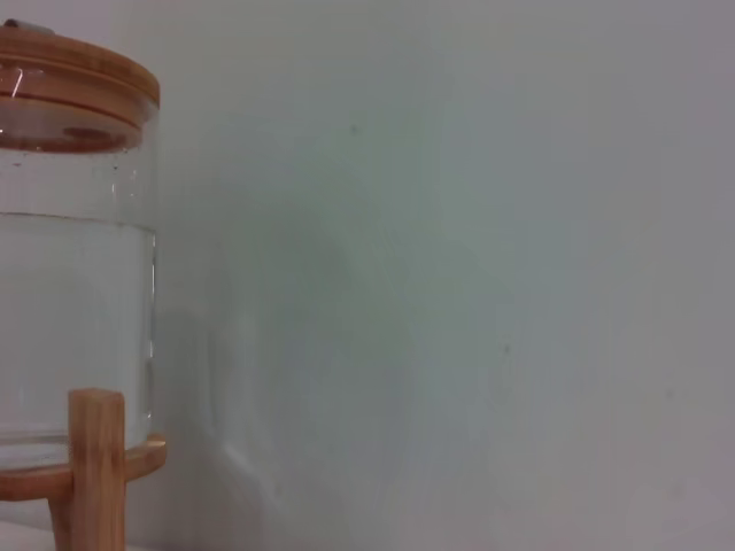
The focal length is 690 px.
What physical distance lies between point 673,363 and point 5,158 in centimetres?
37.5

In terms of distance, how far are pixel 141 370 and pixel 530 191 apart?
0.832 ft

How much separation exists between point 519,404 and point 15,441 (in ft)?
0.927

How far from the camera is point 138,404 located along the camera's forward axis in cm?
39.4

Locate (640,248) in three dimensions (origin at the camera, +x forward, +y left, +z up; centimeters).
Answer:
(40.3, -15.2, 1.7)

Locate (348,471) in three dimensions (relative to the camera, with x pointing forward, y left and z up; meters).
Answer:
(0.477, 0.019, -0.132)

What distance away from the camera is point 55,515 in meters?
0.371

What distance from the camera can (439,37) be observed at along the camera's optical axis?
0.449m

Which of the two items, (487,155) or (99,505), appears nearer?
(99,505)

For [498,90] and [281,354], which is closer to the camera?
[498,90]

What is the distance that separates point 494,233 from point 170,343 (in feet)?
0.868

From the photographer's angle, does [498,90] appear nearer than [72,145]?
No

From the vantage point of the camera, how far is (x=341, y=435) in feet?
1.570

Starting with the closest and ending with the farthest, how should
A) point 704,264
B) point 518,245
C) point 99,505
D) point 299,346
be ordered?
point 99,505, point 704,264, point 518,245, point 299,346

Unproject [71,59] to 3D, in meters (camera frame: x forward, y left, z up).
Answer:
(0.337, 0.146, 0.105)

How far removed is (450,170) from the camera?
0.445m

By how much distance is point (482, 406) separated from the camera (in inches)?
17.28

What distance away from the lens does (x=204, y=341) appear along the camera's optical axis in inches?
20.57

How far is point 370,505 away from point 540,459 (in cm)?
12.1

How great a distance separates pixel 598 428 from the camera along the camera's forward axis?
412 mm

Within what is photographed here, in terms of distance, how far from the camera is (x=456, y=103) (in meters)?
0.444

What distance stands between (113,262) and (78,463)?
0.107 meters

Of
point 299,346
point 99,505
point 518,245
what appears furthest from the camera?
point 299,346
